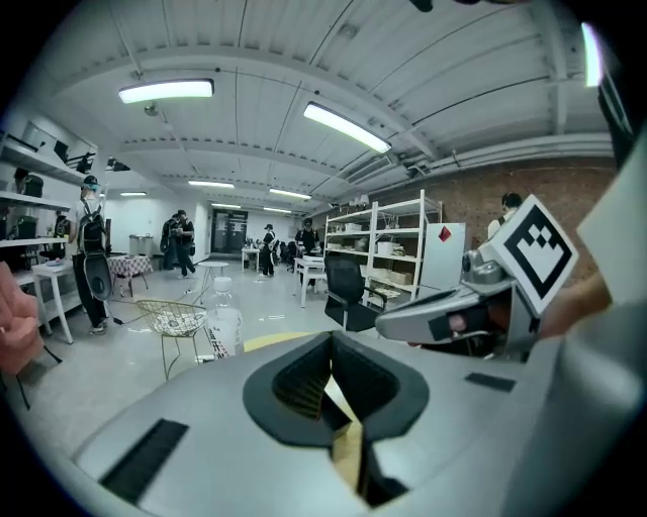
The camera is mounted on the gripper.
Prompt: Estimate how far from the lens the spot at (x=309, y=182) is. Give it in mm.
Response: About 4230 mm.

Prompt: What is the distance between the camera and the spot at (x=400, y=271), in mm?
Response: About 3018 mm.

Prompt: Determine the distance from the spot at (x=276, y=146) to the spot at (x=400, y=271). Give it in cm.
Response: About 357.0 cm.

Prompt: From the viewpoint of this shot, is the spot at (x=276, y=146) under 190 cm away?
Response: No.

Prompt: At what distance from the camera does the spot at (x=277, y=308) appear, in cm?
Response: About 249.0 cm.

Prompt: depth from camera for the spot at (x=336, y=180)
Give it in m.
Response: About 3.795 m.

